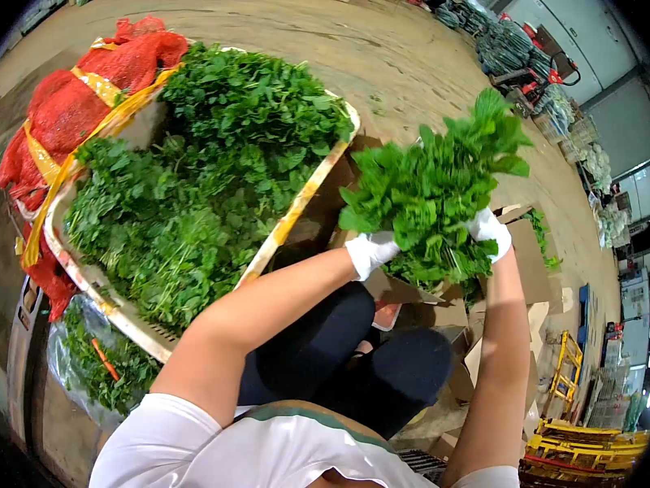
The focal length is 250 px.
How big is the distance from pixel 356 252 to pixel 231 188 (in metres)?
0.354

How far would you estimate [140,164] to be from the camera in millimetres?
362

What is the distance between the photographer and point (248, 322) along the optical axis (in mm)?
251

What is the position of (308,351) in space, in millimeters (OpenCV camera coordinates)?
(-23, 158, 343)

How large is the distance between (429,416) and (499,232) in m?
0.864

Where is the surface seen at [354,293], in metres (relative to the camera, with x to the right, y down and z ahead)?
(0.042, 0.071, 0.354)

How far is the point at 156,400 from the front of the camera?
0.126 m

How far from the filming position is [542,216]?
515 mm

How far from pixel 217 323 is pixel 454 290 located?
0.642m

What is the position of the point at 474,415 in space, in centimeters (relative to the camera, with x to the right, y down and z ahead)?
(18.9, 21.3, 21.4)

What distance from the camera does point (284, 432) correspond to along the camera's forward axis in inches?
6.56

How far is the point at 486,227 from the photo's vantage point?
0.281 m

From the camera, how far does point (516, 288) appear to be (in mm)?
266

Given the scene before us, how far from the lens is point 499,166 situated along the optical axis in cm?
22.7

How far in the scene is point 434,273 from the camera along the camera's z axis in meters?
0.340

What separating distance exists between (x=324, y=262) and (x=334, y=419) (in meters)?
0.183
